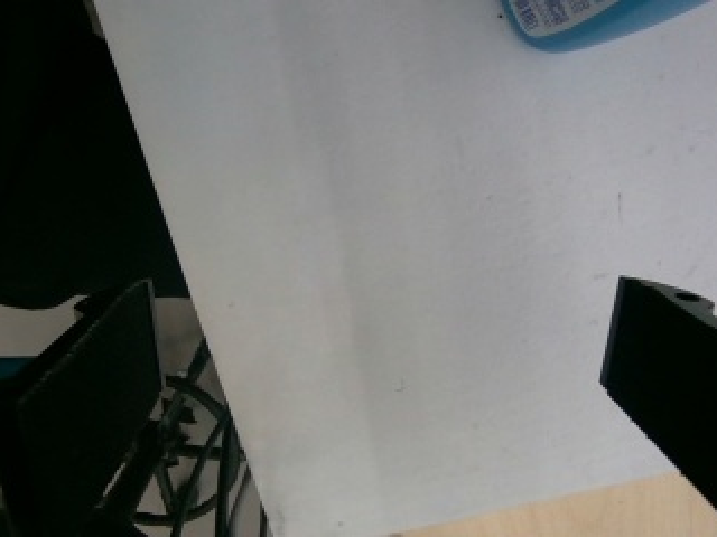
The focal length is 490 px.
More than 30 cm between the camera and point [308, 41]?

no

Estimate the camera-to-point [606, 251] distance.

27.6 cm

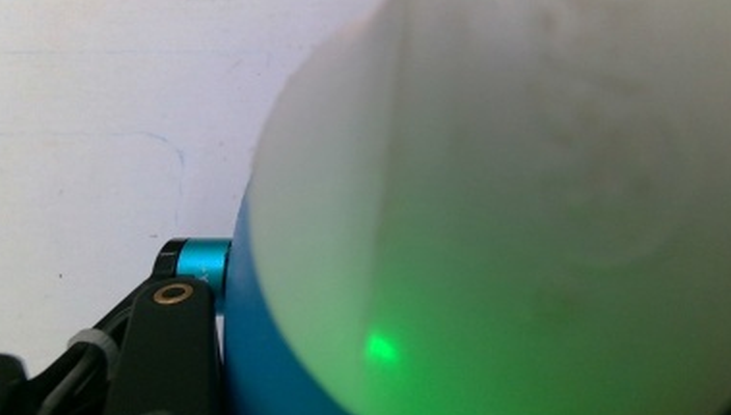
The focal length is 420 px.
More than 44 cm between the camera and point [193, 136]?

no

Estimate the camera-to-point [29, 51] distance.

32.0 cm

